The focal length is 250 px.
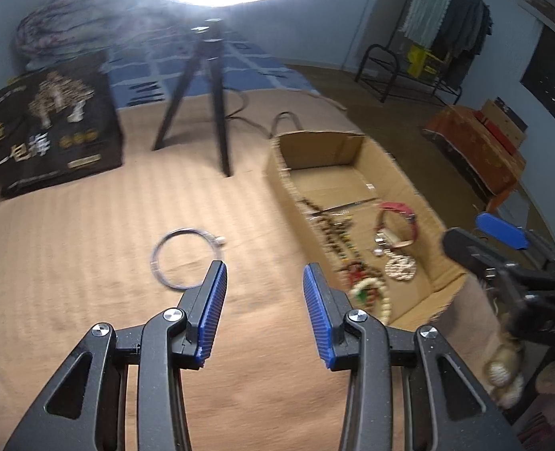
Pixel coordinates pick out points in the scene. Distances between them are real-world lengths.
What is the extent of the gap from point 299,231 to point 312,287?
0.509 feet

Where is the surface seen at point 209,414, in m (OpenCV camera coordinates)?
(-0.054, 0.163, 0.159)

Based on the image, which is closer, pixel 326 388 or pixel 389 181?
pixel 326 388

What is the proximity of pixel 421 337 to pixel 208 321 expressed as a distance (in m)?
0.074

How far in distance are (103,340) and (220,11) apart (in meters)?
1.637

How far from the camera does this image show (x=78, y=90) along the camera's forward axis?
0.185 meters

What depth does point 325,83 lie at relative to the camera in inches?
56.85

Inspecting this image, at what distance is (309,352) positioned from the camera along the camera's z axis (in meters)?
0.212

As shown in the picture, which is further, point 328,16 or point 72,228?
point 328,16

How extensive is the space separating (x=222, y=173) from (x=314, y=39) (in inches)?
69.51

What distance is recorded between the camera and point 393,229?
0.325 m

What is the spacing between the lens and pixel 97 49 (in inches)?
21.54

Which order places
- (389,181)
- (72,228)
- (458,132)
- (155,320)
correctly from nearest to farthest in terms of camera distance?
(155,320)
(72,228)
(389,181)
(458,132)

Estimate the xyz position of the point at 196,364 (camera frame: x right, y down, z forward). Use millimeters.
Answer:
(-25, 45, 67)

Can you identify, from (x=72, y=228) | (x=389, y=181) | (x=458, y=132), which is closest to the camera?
(x=72, y=228)

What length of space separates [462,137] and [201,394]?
66.96 inches

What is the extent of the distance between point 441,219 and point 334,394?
0.989m

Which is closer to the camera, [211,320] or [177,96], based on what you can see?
[211,320]

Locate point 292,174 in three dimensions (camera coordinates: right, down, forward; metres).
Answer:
(0.021, -0.070, 0.334)

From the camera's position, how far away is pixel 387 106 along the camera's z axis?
1.504m

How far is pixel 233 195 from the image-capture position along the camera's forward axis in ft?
0.984

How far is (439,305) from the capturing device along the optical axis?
20.6cm

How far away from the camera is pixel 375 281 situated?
24.9 cm
